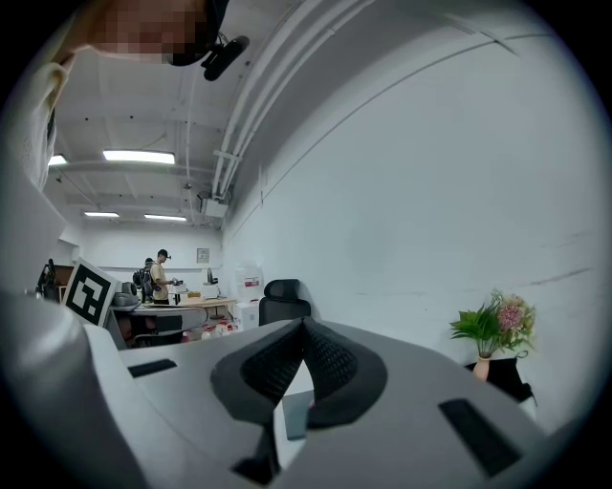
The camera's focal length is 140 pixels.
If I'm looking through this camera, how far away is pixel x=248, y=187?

223.7 centimeters

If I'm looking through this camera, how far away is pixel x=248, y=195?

221.0 centimeters

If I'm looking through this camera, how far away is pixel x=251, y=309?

142.1 centimeters

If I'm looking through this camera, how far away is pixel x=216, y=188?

239.3 centimeters

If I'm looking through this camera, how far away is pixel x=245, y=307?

141.7 centimeters

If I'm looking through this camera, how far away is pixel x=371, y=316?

61.0 centimeters

